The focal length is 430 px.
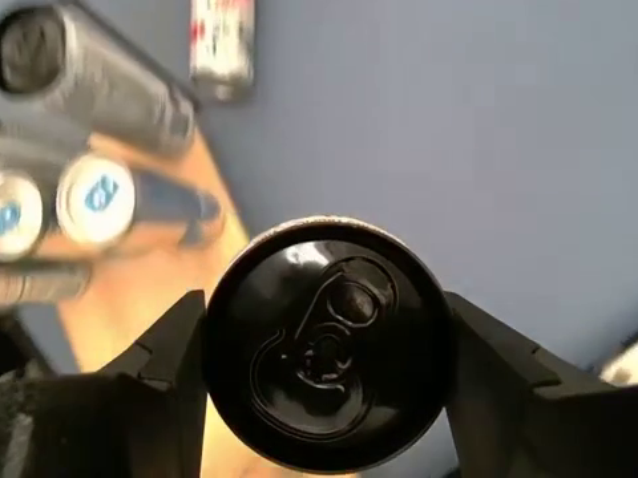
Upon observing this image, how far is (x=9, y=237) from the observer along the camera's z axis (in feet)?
0.78

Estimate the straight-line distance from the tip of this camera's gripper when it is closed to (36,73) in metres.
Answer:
0.21

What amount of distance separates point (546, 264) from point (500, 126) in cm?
11.9

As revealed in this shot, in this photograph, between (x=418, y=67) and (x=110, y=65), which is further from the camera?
(x=418, y=67)

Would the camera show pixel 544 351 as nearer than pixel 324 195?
Yes

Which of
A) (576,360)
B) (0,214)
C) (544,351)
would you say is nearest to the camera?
(544,351)

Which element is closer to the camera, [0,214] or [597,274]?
[0,214]

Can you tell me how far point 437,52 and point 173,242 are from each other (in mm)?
274

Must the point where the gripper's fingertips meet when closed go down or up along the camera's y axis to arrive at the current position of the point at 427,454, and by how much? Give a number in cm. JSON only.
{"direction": "down", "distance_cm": 16.2}

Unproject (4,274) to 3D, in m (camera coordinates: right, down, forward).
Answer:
(-0.227, 0.026, 0.291)

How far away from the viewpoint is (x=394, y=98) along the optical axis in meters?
0.38

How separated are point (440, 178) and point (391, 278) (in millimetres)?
300

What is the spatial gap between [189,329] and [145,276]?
0.32 metres

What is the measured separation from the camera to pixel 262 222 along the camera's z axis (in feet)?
1.30

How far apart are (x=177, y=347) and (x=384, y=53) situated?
37.1 cm

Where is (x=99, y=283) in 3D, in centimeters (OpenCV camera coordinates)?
(-20.2, 4.1, 37.7)

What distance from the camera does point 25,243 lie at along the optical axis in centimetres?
23.6

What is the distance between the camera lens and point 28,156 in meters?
0.26

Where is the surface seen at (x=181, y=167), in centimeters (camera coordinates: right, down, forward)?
(-12.0, -6.2, 36.6)

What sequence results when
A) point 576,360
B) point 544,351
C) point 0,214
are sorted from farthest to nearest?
point 576,360 → point 0,214 → point 544,351

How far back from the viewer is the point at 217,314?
0.09 meters

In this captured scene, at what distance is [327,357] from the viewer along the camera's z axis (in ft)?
0.29

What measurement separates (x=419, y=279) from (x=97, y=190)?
7.82 inches

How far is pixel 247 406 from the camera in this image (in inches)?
3.48

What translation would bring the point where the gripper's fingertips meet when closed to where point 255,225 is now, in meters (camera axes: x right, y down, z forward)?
(-0.062, -0.031, 0.287)

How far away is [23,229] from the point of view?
0.776 ft

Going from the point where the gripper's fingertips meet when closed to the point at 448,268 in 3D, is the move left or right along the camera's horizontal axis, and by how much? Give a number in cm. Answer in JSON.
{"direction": "right", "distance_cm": 10.5}
